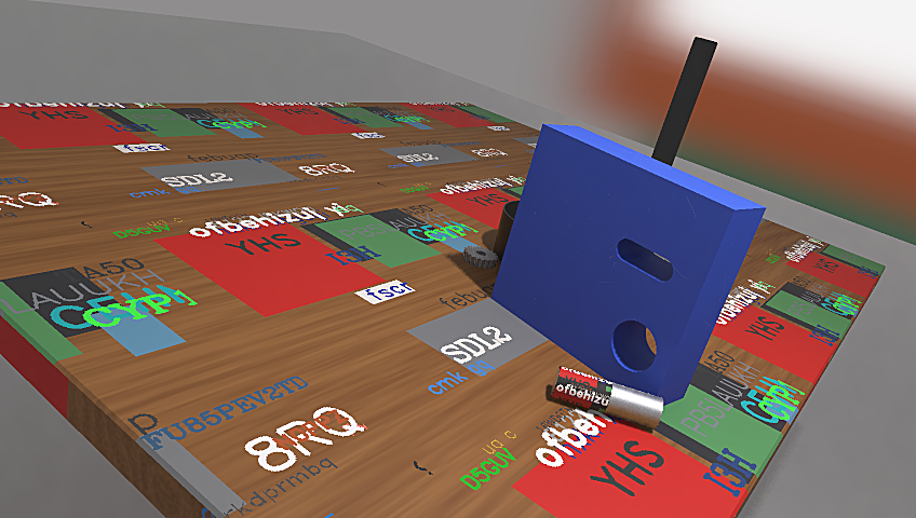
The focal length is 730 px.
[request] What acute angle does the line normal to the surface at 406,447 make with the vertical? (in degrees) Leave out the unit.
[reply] 0
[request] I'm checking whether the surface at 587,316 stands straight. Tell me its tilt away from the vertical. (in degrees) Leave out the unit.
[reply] 0
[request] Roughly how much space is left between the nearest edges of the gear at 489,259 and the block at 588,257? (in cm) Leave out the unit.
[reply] 4.5
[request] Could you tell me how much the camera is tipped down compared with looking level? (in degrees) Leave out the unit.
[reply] 22
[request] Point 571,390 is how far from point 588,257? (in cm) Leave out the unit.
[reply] 10.4
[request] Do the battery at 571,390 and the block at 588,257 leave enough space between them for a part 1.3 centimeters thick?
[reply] No.
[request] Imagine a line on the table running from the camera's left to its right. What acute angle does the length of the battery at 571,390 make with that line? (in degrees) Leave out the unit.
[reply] 11
